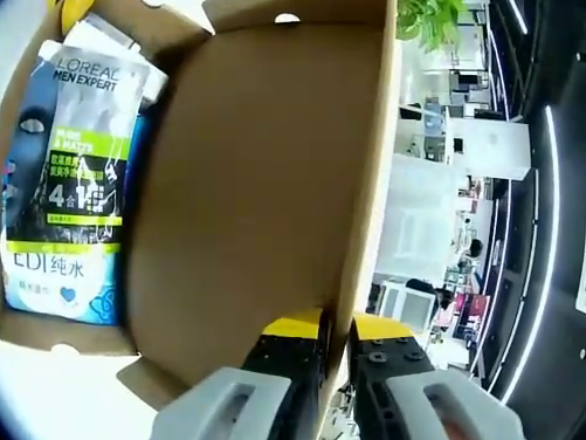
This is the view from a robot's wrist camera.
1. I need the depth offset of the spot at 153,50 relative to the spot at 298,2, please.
Depth difference is 38 mm.
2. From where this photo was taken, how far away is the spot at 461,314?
That's 2382 mm.
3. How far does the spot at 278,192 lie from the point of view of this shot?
About 143 mm from the camera.
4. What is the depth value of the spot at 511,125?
The camera is 3293 mm from the spot at 511,125.
